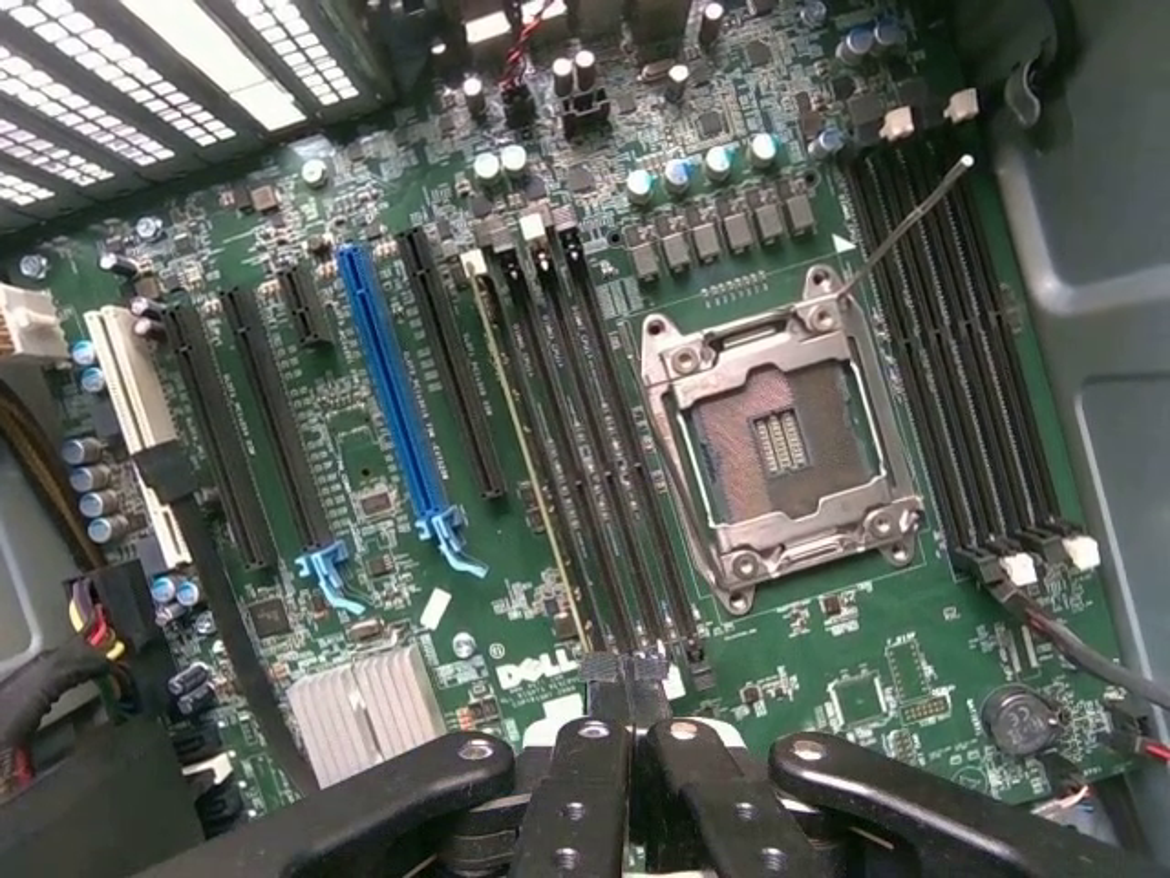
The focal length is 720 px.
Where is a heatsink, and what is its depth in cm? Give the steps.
Location: (366, 705)
Edges: (302, 735), (431, 688)
Size in pixels = sqrt((431 - 302)^2 + (735 - 688)^2) = 137 px
Physical size ≈ 4.5 cm
Depth = focal length * physical size / size in pixels = 720 * 4.5 / 137 = 23.6 cm
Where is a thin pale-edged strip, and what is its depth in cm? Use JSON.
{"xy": [531, 458], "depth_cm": 22.0}
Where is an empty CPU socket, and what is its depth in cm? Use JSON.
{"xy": [777, 439], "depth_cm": 23.4}
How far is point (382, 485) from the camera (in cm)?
24.1
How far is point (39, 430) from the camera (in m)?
0.229
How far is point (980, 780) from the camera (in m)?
0.242
